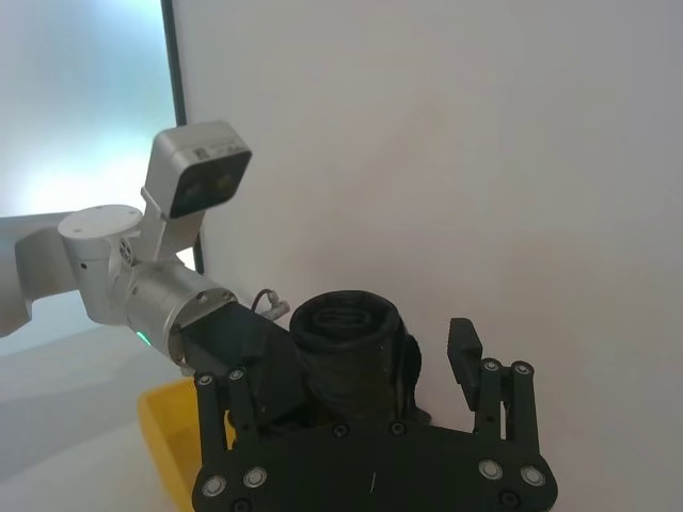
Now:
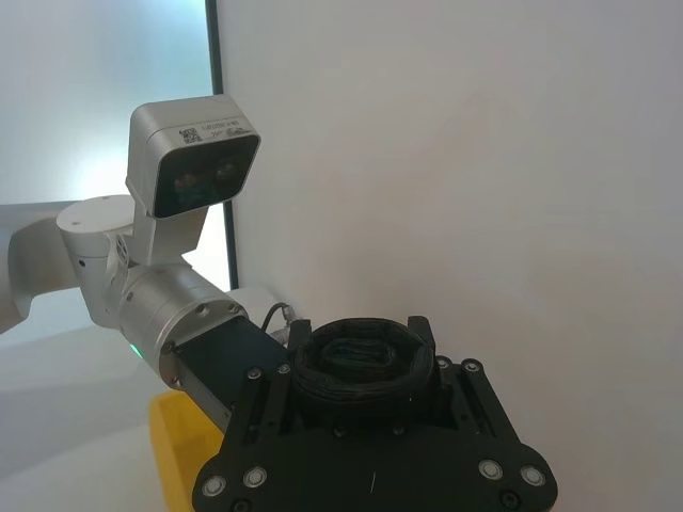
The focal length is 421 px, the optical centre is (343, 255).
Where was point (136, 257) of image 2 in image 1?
[141, 256]
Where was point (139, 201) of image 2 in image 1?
[154, 206]
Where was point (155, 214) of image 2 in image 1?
[170, 216]
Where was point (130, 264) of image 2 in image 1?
[134, 262]
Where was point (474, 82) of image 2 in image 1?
[417, 98]
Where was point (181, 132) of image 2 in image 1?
[195, 151]
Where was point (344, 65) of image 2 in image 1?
[303, 81]
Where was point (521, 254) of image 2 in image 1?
[463, 240]
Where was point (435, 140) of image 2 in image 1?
[387, 147]
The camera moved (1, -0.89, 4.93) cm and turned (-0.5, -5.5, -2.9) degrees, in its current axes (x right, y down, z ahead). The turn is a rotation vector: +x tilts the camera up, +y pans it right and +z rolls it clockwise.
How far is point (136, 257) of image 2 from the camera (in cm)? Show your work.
Match in image 1: (141, 256)
Lens distortion: small
Without the rotation = (141, 256) rotated by (0.5, 5.5, 2.9) degrees = (189, 244)
Parallax in x = 189 - 136 = 53 px
Pixels from centre = 189 - 343 = -154 px
Depth = (focal length * move right - pixels from centre * move ahead) / parallax = (421 * 1 - (-154) * 4.93) / 53 = (421 - (-759.22)) / 53 = 1180.22 / 53 = 22.3 cm
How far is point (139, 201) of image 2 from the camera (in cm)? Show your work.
Match in image 1: (154, 206)
Lens distortion: small
Without the rotation = (154, 206) rotated by (0.5, 5.5, 2.9) degrees = (203, 196)
Parallax in x = 203 - 139 = 64 px
Pixels from centre = 203 - 343 = -140 px
Depth = (focal length * move right - pixels from centre * move ahead) / parallax = (421 * 1 - (-140) * 4.93) / 64 = (421 - (-690.2)) / 64 = 1111.2 / 64 = 17.4 cm
